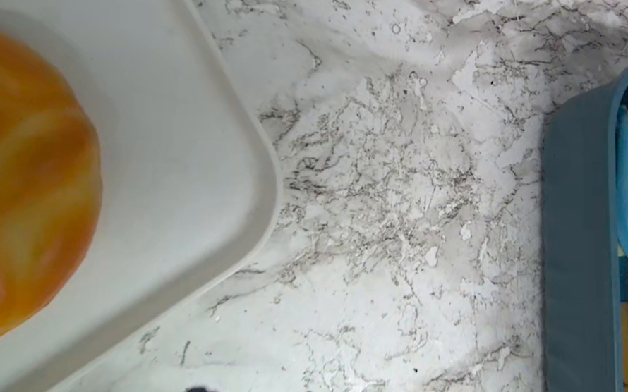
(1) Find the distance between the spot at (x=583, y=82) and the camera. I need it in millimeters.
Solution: 282 millimeters
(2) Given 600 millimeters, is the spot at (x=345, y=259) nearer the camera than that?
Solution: yes
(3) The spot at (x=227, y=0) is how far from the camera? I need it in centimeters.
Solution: 22.1 centimeters
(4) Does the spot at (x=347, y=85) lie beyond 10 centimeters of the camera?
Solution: yes
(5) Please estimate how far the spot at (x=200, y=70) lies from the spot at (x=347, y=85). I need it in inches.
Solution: 2.6 inches
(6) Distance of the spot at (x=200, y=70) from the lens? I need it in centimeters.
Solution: 21.5 centimeters
